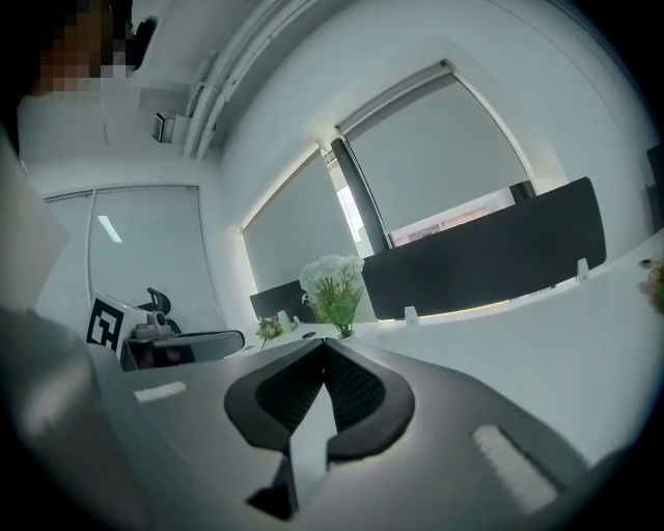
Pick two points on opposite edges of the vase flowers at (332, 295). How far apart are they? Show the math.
Actual size ≈ 13.0 cm
Opposite edges: (332, 255), (332, 324)
Size in pixels = 324 - 255 = 69 px
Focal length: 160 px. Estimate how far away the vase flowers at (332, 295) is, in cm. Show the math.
Depth = focal length · actual size / size in pixels = 160 · 13.0 / 69 = 30.1 cm
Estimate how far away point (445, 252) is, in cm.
37.0
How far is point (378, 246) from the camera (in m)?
0.80
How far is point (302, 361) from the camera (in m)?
0.07
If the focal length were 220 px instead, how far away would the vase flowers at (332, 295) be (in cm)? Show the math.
Depth = focal length · actual size / size in pixels = 220 · 13.0 / 69 = 41.4 cm
